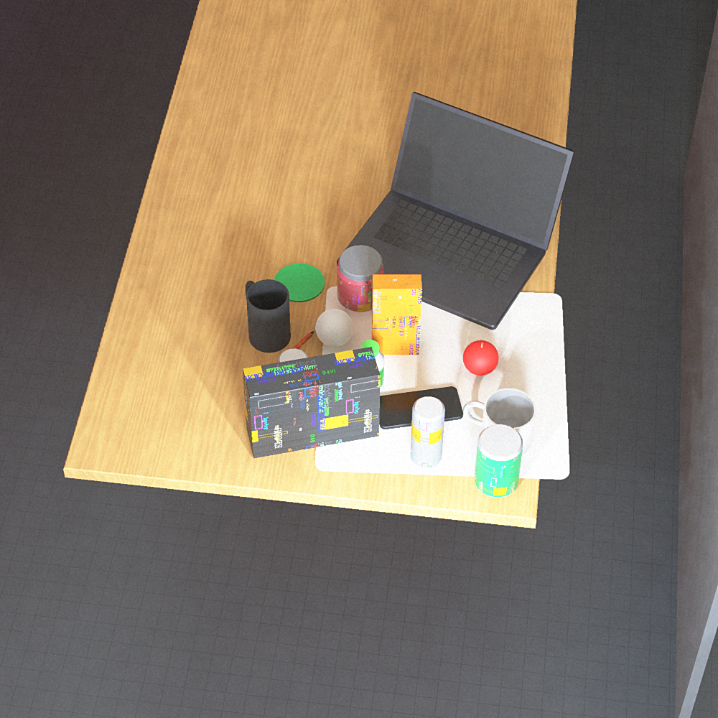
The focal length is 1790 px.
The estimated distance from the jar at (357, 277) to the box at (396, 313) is 0.12 m.
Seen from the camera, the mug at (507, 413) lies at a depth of 3.05 m.
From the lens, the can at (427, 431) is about 2.91 m away.
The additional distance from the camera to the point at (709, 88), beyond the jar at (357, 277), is 0.80 m.
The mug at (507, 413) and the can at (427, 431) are 0.20 m apart.
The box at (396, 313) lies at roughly 3.07 m from the camera.
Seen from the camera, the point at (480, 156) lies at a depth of 3.29 m.
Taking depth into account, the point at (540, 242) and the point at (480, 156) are 0.19 m apart.
